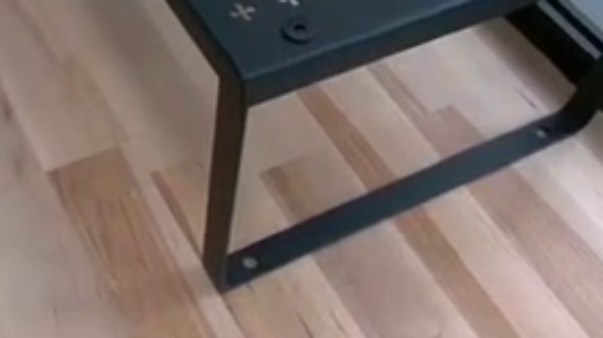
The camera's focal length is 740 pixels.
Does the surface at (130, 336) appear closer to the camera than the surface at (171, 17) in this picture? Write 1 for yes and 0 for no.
1
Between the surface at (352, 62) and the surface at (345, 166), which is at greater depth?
surface at (345, 166)
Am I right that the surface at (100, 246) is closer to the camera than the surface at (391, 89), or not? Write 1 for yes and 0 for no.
1
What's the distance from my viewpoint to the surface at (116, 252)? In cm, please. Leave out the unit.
31.2
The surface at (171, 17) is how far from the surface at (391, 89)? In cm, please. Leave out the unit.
12.4
